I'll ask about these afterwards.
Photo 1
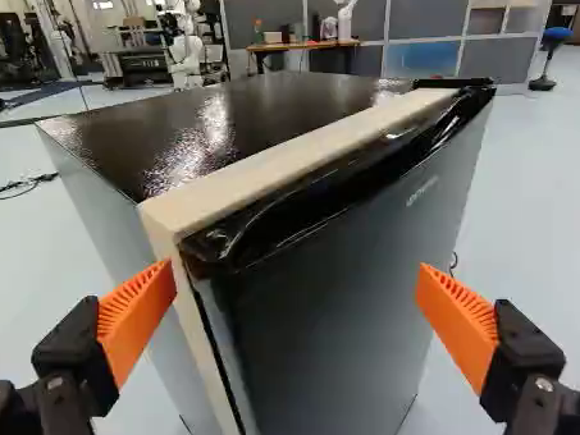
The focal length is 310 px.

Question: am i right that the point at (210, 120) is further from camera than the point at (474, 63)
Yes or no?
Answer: no

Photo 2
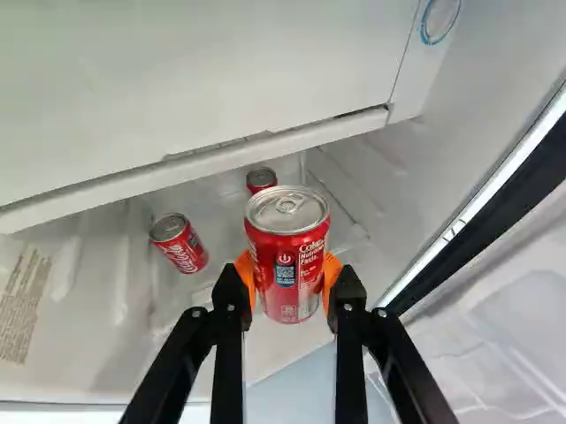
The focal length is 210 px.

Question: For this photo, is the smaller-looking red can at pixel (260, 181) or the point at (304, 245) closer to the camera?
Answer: the point at (304, 245)

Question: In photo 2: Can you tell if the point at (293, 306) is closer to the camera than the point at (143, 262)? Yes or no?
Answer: yes

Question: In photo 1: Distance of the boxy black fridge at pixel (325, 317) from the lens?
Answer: 25.8 cm

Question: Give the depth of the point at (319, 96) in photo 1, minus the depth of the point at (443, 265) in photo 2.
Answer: 13.5 cm

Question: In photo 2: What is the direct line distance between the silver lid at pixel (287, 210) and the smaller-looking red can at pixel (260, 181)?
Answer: 25.6 cm

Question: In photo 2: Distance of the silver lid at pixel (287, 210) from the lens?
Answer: 13.2 cm

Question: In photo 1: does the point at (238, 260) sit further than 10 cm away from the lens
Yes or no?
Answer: yes

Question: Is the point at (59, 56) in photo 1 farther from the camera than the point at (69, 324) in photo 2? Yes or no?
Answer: yes

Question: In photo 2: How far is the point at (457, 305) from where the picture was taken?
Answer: 21.5 cm

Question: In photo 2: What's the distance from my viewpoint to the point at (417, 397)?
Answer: 8.1 cm

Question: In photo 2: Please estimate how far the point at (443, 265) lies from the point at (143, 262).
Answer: 46.3 cm

